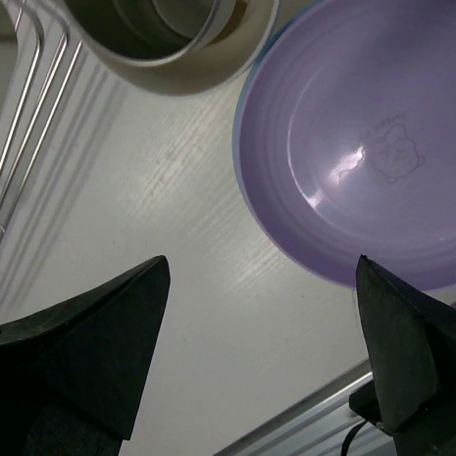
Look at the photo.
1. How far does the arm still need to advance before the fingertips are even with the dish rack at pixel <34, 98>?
17.1 cm
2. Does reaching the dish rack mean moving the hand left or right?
Left
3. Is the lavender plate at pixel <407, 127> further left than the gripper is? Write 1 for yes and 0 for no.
0
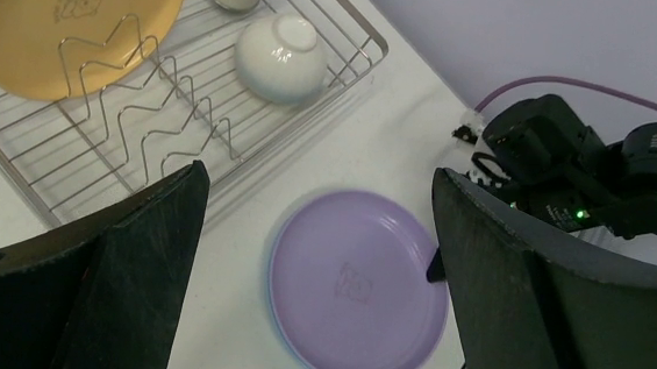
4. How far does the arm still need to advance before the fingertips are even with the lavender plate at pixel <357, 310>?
7.5 cm
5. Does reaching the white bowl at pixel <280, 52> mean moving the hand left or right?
Left
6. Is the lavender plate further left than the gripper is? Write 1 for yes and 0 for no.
0
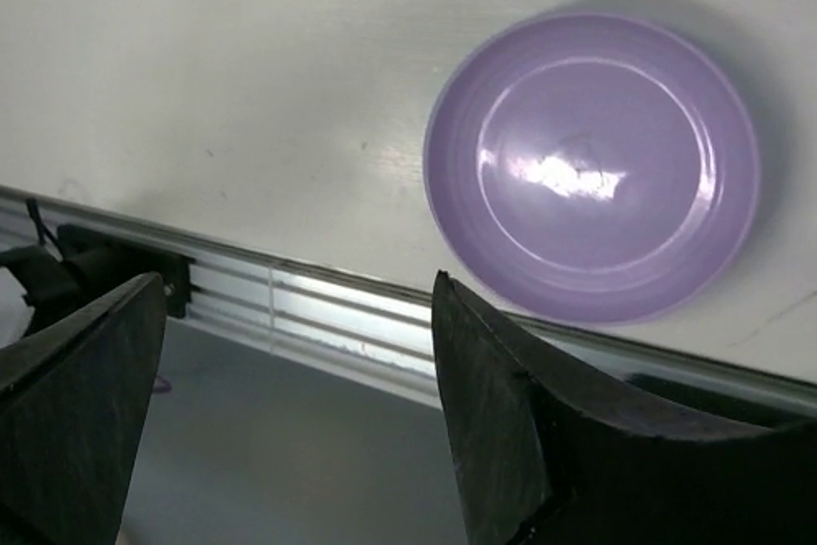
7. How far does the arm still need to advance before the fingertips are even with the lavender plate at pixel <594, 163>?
21.5 cm
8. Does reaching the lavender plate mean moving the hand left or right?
Right
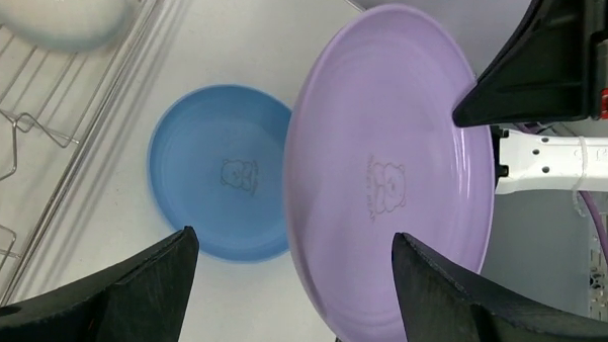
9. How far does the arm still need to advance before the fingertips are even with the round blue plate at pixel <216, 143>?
24.5 cm
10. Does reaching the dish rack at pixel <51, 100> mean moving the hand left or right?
Left
